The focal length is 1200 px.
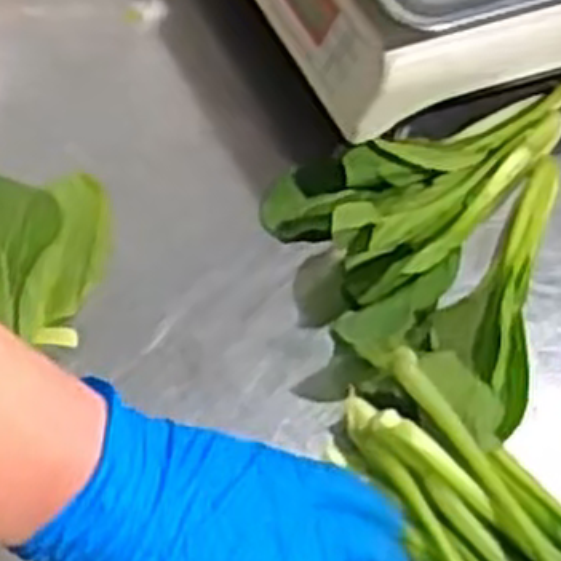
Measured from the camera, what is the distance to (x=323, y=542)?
449mm

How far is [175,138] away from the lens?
0.66 meters

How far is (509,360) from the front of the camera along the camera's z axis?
570 mm

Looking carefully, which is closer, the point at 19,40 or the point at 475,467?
the point at 475,467

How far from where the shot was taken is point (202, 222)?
626mm

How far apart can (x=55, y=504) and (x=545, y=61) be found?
0.38 m

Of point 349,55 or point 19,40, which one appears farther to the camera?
point 19,40

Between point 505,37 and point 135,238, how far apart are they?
21.7cm

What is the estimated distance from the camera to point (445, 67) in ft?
1.99

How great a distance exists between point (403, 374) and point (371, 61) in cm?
15.9

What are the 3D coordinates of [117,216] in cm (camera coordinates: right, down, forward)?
(-8.4, -3.3, 61.6)

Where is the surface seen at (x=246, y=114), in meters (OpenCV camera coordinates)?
(-0.019, -0.093, 0.668)

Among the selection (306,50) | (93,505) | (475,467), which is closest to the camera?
(93,505)

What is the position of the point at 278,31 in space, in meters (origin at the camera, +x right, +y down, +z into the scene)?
(-0.001, -0.141, 0.669)

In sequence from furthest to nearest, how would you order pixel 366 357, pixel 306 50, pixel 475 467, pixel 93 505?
pixel 306 50 → pixel 366 357 → pixel 475 467 → pixel 93 505

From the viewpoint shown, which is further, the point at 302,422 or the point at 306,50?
the point at 306,50

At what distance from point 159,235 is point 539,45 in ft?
0.73

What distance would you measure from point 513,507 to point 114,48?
0.34m

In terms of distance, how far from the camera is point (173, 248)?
0.61 meters

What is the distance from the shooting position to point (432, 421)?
538 mm

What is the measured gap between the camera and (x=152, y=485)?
423 millimetres

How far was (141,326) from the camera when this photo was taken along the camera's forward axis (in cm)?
57.8

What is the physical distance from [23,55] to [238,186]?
0.15 meters
